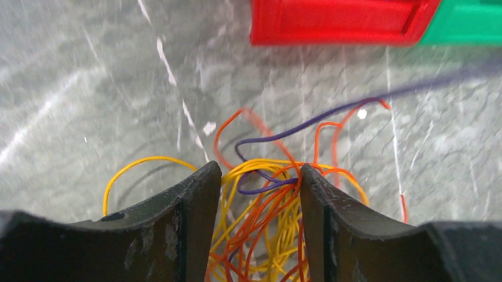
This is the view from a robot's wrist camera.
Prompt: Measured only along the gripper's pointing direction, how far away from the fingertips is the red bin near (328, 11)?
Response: Approx. 77 mm

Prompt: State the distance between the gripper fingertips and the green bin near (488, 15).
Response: Approx. 197 mm

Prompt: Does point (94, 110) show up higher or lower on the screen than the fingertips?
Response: Higher

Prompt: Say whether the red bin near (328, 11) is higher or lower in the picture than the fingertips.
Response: Higher

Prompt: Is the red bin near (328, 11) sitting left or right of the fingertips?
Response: Right

